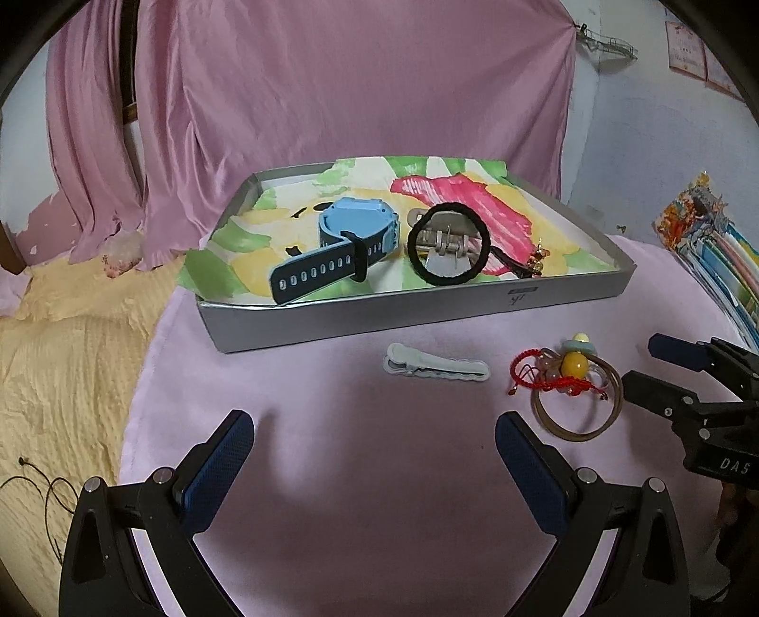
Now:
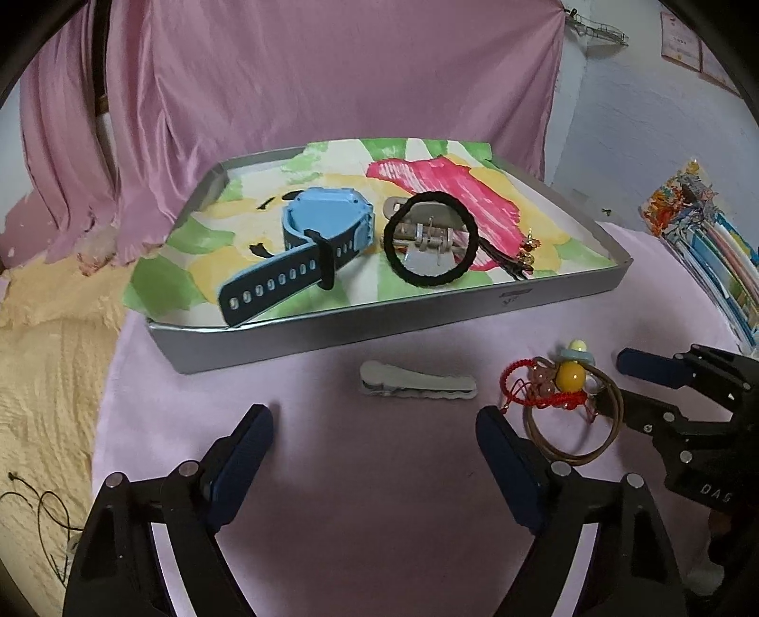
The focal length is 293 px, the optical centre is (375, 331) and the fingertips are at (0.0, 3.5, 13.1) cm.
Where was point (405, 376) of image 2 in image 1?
[425, 358]
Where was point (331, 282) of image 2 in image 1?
[364, 275]
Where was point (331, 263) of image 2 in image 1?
[364, 258]
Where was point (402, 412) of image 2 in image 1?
[421, 389]
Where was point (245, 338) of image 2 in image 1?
[286, 319]
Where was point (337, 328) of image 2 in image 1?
[367, 315]
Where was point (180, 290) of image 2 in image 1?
[224, 280]
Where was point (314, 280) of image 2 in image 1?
[349, 273]
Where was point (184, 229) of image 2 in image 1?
[225, 230]
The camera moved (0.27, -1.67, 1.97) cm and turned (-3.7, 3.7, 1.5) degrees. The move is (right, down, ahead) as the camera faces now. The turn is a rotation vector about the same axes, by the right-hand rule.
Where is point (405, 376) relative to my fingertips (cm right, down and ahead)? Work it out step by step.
Same point in image 1: (425, 358)
Lens distortion: small
With the camera's turn undone = (425, 358) rotated by (3.7, -3.7, -1.5) degrees = (406, 338)
Shift in y = 338 - 376 = -38 px
Pixels from centre = 338 - 331 = 7 px
Depth = (focal length × move down - pixels from centre × move ahead) / shift = (293 × (-1.67) - 7 × 1.97) / (-38) = (-489.31 - 13.79) / (-38) = -503.1 / (-38) = 13.2 cm
Right of the camera = (x - centre x) × depth / focal length = (405 - 375) × 13.2 / 293 = 1.4 cm
Down from the camera = (y - centre y) × depth / focal length = (376 - 331) × 13.2 / 293 = 2.0 cm
From the fingertips = (right, down, depth) - fingertips = (1.4, 2.0, 13.2) - (0.0, 3.5, 13.1) = (1.4, -1.5, 0.1) cm
If I closed now, would that point be between the fingertips? maybe
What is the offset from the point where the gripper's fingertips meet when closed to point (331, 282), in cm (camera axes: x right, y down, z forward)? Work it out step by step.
Same point in image 1: (364, 275)
Lens distortion: small
With the camera's turn undone = (364, 275) rotated by (3.7, -3.7, -1.5) degrees = (343, 255)
Shift in y = 255 - 282 = -27 px
Pixels from centre = 255 - 331 = -76 px
Depth = (focal length × move down - pixels from centre × move ahead) / shift = (293 × (-1.67) - (-76) × 1.97) / (-27) = (-489.31 - (-149.72)) / (-27) = -339.59 / (-27) = 12.6 cm
Right of the camera = (x - centre x) × depth / focal length = (331 - 375) × 12.6 / 293 = -1.9 cm
Down from the camera = (y - centre y) × depth / focal length = (282 - 331) × 12.6 / 293 = -2.1 cm
From the fingertips = (right, down, depth) - fingertips = (-1.9, -2.1, 12.6) - (0.0, 3.5, 13.1) = (-1.9, -5.6, -0.5) cm
If I closed now, would that point be between the fingertips? no
